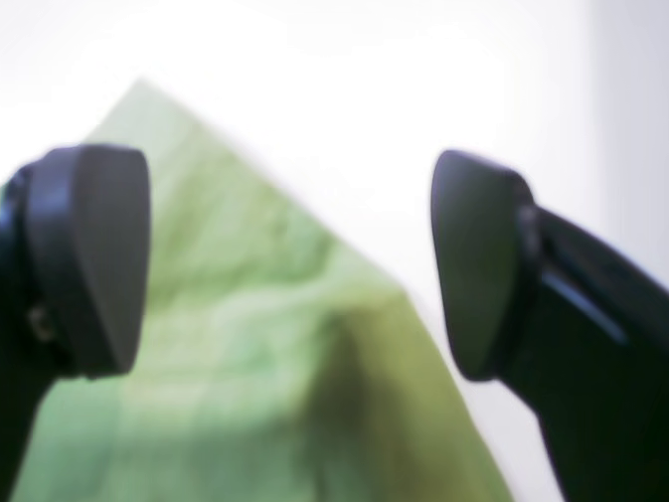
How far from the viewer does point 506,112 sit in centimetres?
19.8

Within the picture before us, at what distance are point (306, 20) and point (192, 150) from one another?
0.066 meters

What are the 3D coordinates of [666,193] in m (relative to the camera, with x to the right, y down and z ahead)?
(0.113, -0.020, 0.195)

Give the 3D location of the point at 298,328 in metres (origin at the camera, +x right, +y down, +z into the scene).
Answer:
(-0.012, 0.025, 0.180)

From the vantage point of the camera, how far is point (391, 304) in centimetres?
18.2

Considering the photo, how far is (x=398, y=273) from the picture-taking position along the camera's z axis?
18.3 cm

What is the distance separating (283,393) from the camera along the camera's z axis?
0.573 ft

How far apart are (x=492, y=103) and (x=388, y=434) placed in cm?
11.9

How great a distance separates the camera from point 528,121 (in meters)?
0.198

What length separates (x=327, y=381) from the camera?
0.578ft

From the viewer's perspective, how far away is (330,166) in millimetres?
190

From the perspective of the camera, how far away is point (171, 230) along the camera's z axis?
0.594ft

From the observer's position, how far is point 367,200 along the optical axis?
0.618 ft

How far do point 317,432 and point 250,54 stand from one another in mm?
135

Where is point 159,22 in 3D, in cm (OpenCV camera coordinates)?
(-6.6, -8.7, 19.8)

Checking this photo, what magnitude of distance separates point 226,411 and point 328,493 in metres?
0.040

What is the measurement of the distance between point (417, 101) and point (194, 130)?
80 millimetres

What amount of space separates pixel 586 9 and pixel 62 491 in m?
0.248
